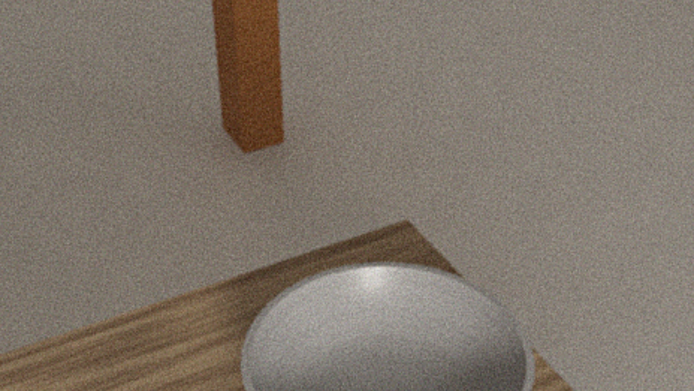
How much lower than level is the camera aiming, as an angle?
35°
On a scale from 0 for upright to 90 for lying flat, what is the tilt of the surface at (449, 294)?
31°
